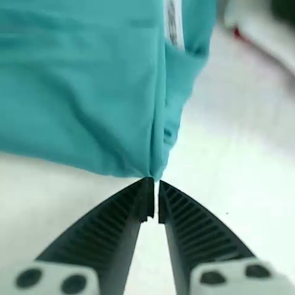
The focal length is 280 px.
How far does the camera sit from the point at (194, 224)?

9.8 cm from the camera.

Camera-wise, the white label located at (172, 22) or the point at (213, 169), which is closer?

Looks like the white label located at (172, 22).

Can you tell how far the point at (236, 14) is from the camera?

I'd say 12.7 cm.

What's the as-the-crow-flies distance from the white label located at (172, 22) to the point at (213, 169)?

The distance is about 8.4 cm.

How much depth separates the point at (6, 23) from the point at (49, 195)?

Roughly 2.2 cm.

